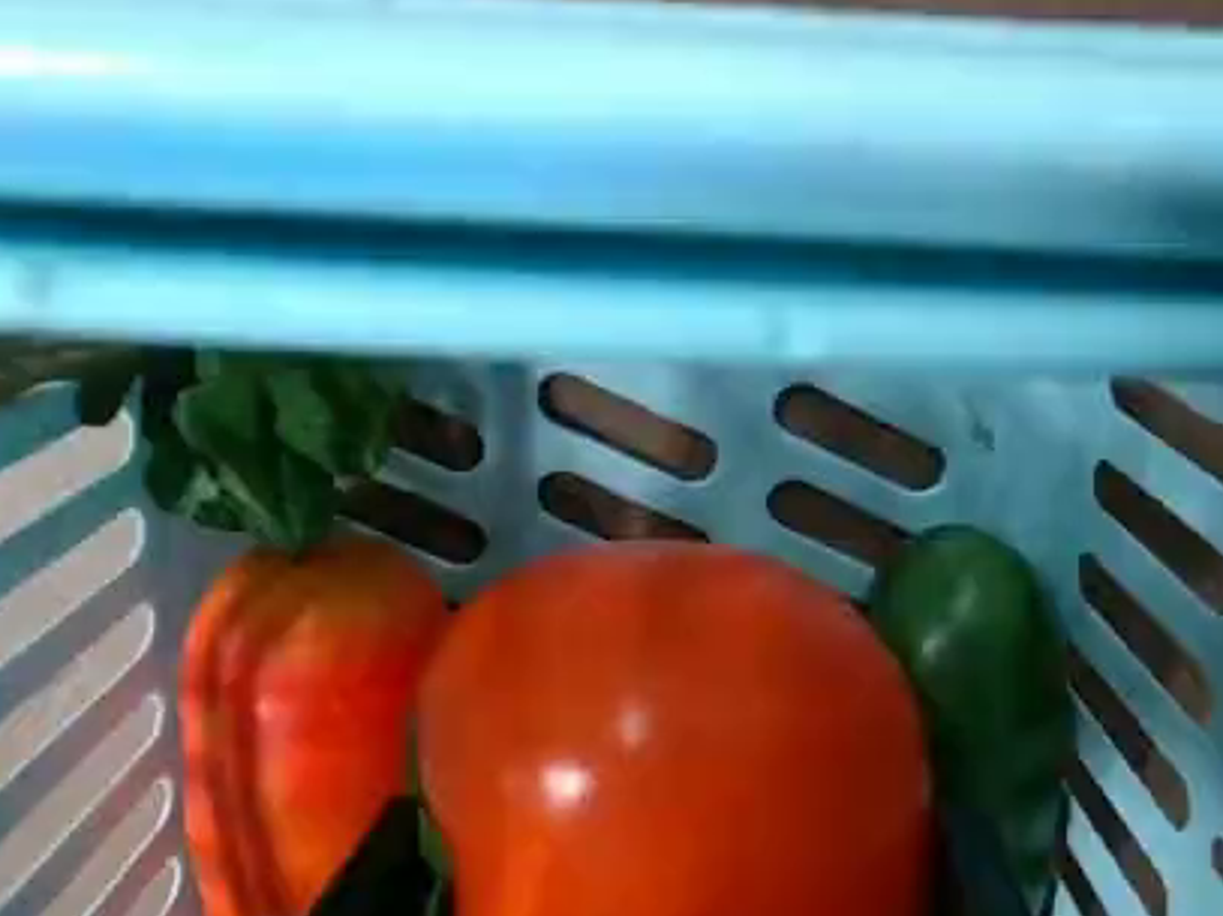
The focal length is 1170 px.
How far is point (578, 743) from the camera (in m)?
0.125
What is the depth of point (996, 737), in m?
0.184
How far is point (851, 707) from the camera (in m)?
0.135
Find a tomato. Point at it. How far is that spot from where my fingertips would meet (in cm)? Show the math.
Where the fingertips would meet: pixel (694, 836), depth ≈ 15.6 cm
Tomato: pixel (677, 767), depth ≈ 12.4 cm
Ahead = object depth − fingertip depth = 12.4 − 15.6 = -3.2 cm
Right of the fingertips ≈ 0.0 cm
Down from the fingertips ≈ -1.9 cm
Total distance = √(ahead² + right² + down²) = √((-3.2)² + 0.0² + (-1.9)²) = 3.7 cm
